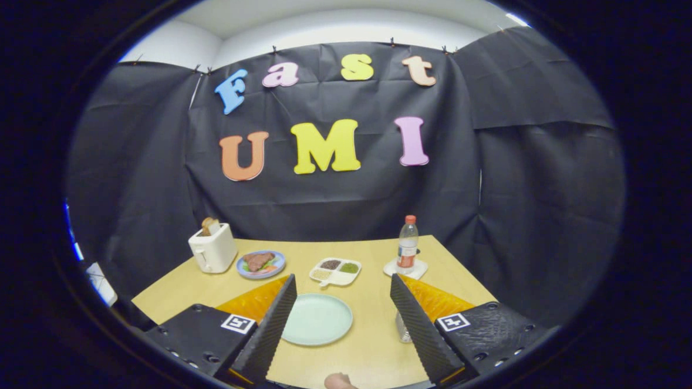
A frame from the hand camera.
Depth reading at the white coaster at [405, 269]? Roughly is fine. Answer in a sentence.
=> The range from the camera to the white coaster at [405, 269] is 556 millimeters.
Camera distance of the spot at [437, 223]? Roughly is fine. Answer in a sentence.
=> The spot at [437, 223] is at a depth of 1016 millimeters.
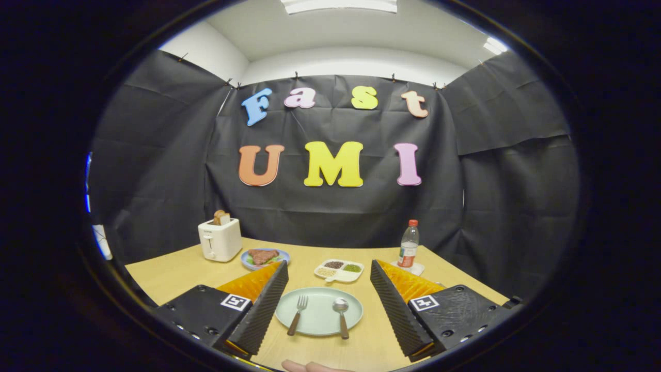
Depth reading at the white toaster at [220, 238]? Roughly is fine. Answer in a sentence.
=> The range from the camera to the white toaster at [220, 238] is 463 millimeters.
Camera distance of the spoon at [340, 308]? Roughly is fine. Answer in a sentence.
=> The spoon at [340, 308] is at a depth of 286 millimeters.
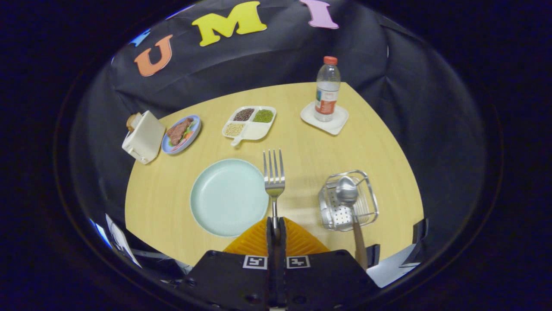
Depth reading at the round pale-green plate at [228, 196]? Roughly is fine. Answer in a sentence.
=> The range from the camera to the round pale-green plate at [228, 196] is 294 millimeters.
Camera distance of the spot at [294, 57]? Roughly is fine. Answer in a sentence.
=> The spot at [294, 57] is at a depth of 540 millimeters.
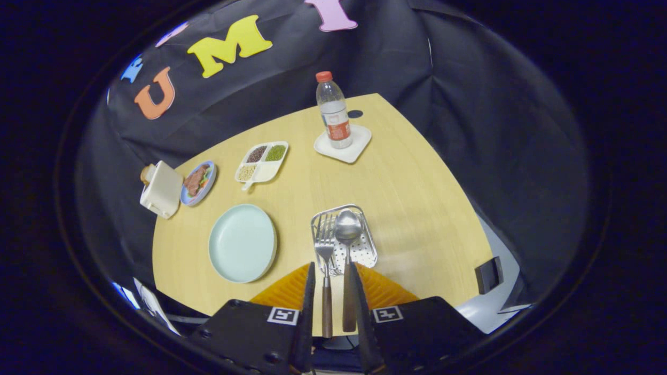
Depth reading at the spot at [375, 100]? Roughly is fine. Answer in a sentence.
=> The range from the camera to the spot at [375, 100] is 598 millimeters.
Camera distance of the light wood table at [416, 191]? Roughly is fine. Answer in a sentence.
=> The light wood table at [416, 191] is at a depth of 329 millimeters.
